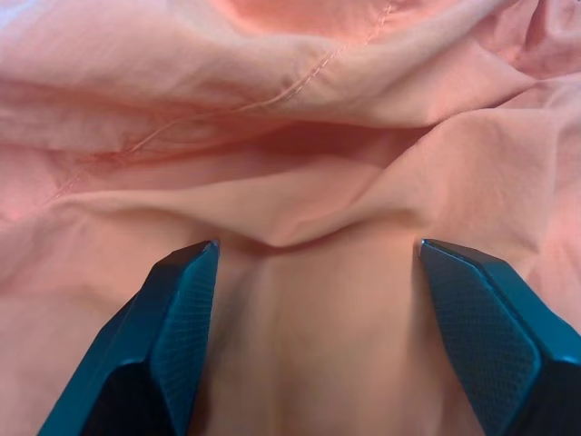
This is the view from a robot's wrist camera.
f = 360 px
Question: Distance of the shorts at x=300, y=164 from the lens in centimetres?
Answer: 10.3 centimeters

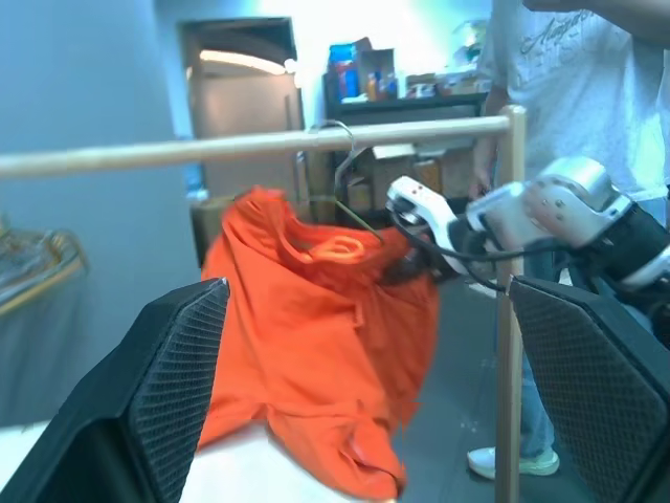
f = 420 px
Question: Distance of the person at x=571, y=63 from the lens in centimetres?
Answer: 80.2 centimeters

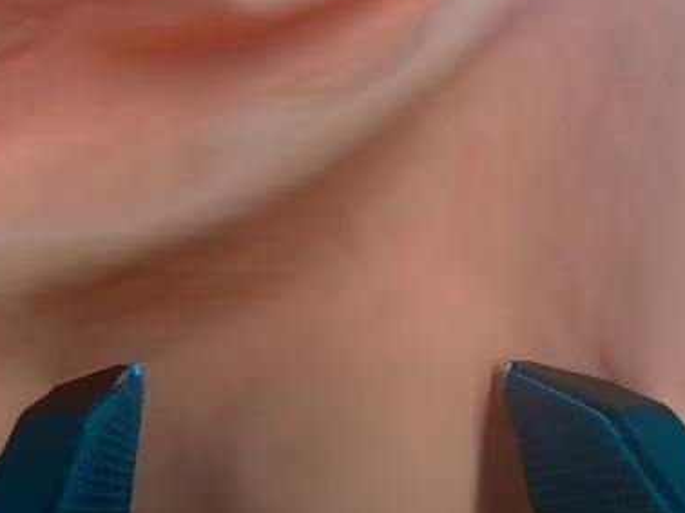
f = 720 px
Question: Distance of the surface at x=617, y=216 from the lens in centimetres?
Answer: 11.3 centimeters

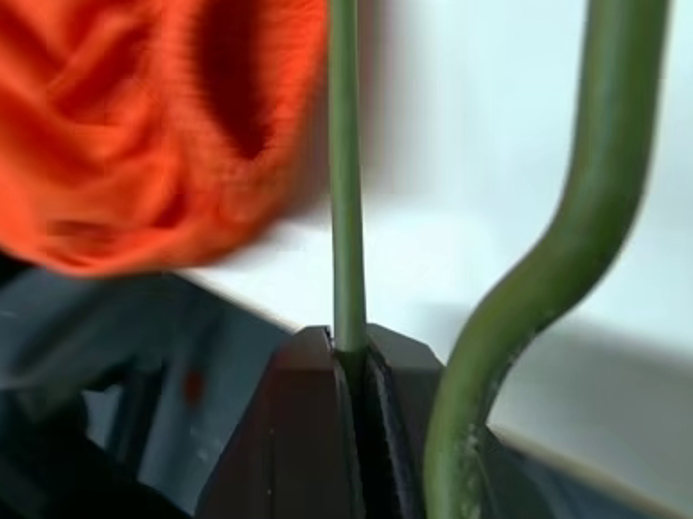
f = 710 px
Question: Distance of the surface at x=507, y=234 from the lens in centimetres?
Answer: 13.7 centimeters

